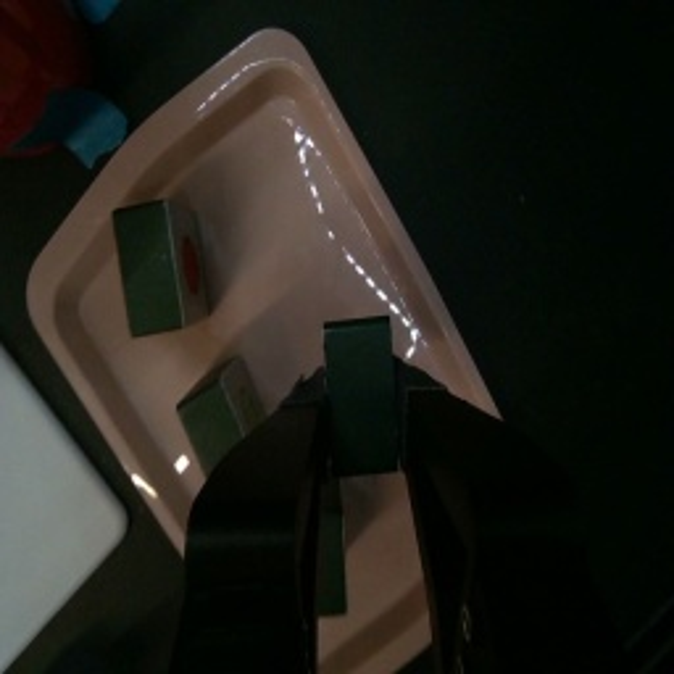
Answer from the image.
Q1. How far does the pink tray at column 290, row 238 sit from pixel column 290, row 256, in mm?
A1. approx. 6 millimetres

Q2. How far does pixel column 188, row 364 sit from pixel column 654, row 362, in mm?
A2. approx. 225 millimetres

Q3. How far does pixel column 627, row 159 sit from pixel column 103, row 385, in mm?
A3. approx. 253 millimetres

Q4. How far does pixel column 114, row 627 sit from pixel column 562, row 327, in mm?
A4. approx. 242 millimetres

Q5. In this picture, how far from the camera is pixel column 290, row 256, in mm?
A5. approx. 186 millimetres

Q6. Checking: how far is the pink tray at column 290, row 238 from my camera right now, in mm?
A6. approx. 185 millimetres

